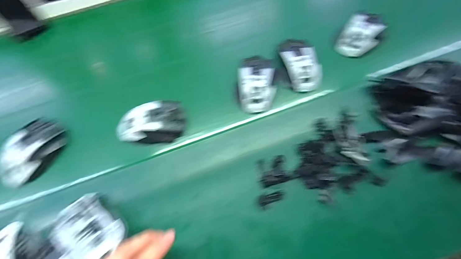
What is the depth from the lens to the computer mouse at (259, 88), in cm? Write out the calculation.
Opposite edges: (256, 55), (256, 113)
Actual size across the line of sight ~ 10.8 cm
Apparent size = 113 - 55 = 58 px
Focal length ~ 230 px
Depth = focal length * actual size / apparent size = 230 * 10.8 / 58 = 42.8 cm
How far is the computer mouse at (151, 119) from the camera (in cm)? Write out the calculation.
Opposite edges: (117, 125), (186, 120)
Actual size across the line of sight ~ 12.2 cm
Apparent size = sqrt((186 - 117)**2 + (125 - 120)**2) = 69 px
Depth = focal length * actual size / apparent size = 230 * 12.2 / 69 = 40.7 cm
